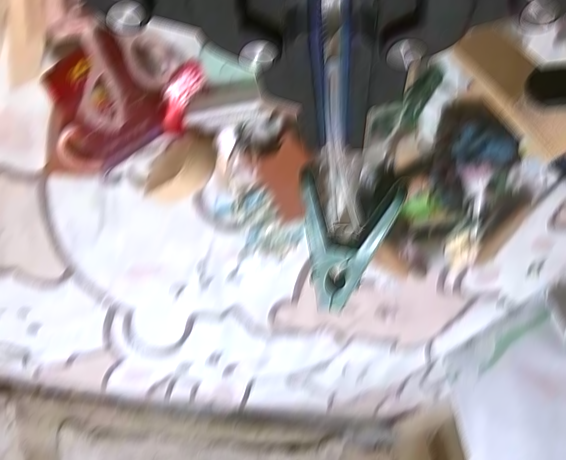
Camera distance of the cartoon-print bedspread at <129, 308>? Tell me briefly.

Estimated at 53 cm.

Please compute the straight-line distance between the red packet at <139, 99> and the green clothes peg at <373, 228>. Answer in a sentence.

I'd say 21 cm.

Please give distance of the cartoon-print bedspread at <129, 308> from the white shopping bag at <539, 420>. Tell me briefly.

About 62 cm.

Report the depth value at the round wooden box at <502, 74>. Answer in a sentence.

I'd say 15 cm.

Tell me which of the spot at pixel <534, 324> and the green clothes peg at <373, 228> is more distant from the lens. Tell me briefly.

The spot at pixel <534, 324>, I'd say.

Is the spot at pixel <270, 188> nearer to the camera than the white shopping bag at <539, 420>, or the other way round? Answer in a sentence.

I'd say the spot at pixel <270, 188>.

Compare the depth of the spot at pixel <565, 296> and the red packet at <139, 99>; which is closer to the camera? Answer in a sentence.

The red packet at <139, 99> is nearer the lens.

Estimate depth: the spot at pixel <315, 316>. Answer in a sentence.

Its depth is about 62 cm.

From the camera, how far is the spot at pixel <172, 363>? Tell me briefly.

Depth: 67 cm.

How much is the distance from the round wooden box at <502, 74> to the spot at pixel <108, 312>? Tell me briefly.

About 53 cm, straight-line.

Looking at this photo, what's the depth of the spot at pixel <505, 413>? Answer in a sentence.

The spot at pixel <505, 413> sits about 58 cm away.

